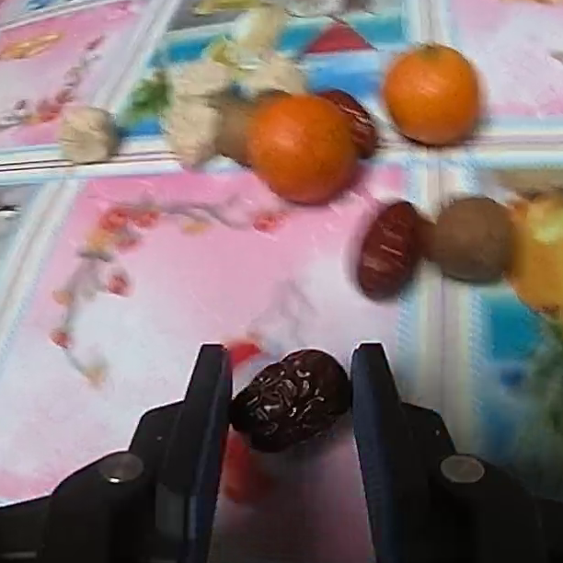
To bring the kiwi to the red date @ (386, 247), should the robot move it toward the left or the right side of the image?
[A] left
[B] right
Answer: A
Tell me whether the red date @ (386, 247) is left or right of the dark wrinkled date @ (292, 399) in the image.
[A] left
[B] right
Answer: B
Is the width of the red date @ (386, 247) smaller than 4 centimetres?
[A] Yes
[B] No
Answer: A
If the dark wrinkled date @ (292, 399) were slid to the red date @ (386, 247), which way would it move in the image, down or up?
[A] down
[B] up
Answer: B
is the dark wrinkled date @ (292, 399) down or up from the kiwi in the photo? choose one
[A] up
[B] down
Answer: B
